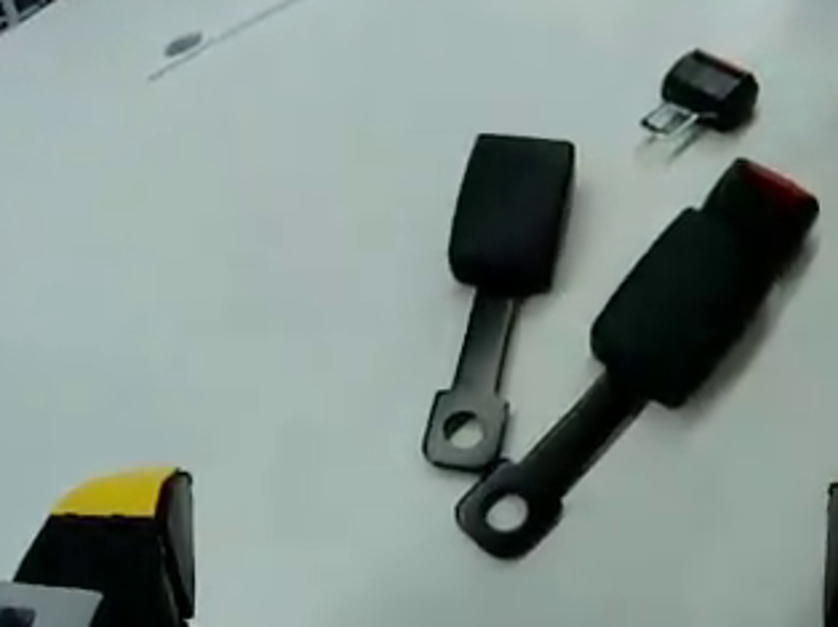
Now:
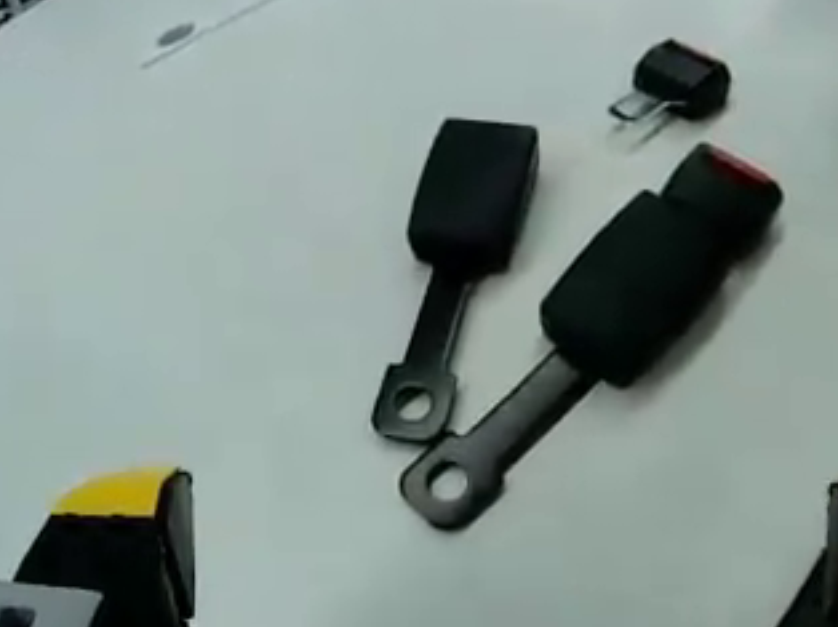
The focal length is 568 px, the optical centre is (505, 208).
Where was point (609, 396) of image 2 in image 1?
[662, 416]
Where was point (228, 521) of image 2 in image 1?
[272, 559]
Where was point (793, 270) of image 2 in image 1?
[830, 283]
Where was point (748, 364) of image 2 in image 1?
[792, 378]
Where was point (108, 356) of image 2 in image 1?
[130, 386]
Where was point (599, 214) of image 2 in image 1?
[643, 233]
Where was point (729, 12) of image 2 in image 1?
[745, 18]
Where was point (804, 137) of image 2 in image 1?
[830, 147]
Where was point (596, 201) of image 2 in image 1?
[635, 217]
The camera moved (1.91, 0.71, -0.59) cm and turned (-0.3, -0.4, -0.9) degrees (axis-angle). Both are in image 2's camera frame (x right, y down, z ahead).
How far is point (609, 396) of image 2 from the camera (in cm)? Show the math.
Same point in image 1: (662, 416)
Lens distortion: too large to triangulate
Depth by eye ~ 20.5 cm
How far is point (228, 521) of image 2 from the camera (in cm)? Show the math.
Same point in image 1: (272, 559)
Lens distortion: too large to triangulate
Depth by eye ~ 16.9 cm
